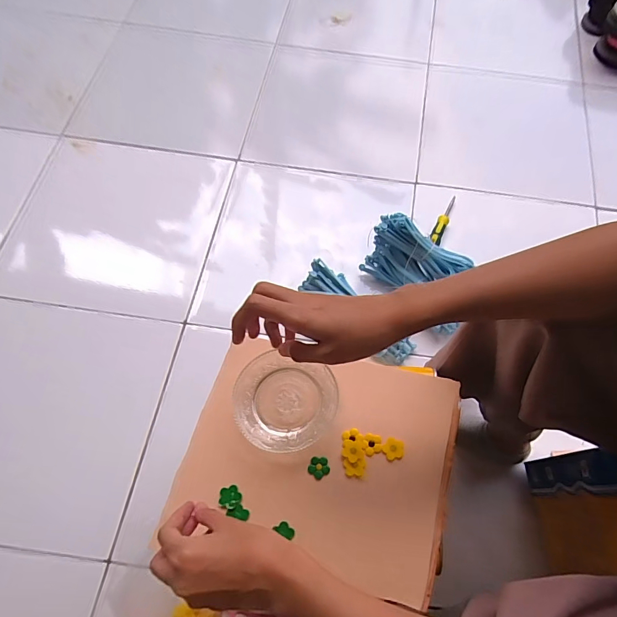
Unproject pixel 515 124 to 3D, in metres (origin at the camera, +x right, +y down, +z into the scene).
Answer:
(0.554, -0.483, 1.061)

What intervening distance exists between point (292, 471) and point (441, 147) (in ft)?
3.312

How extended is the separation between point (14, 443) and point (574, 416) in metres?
0.815

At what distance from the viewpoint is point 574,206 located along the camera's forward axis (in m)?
0.801

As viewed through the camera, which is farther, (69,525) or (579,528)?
(69,525)

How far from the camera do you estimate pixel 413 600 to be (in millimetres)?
367

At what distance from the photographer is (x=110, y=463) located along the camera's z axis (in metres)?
0.708

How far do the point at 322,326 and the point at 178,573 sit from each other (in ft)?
0.692

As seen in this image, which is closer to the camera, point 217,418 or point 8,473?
point 217,418

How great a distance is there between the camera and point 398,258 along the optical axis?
73.8 centimetres

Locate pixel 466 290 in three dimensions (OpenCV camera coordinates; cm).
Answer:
(12.3, -1.3, 30.3)

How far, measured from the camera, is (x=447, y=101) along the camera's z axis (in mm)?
1033

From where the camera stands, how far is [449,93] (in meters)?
1.015

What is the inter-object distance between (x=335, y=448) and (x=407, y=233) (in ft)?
1.360

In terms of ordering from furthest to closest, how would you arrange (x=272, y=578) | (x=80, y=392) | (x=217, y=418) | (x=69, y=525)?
1. (x=80, y=392)
2. (x=69, y=525)
3. (x=217, y=418)
4. (x=272, y=578)

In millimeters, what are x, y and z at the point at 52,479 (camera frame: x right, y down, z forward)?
(-400, 276, 693)

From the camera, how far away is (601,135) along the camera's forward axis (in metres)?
0.970

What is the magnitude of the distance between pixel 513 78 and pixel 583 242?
876mm

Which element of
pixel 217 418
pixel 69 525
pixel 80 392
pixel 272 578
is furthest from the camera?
pixel 80 392

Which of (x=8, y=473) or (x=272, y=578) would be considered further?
(x=8, y=473)

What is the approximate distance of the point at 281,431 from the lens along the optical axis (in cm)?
44.8

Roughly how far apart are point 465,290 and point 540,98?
3.199 feet

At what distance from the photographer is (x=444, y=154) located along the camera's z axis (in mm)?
1147
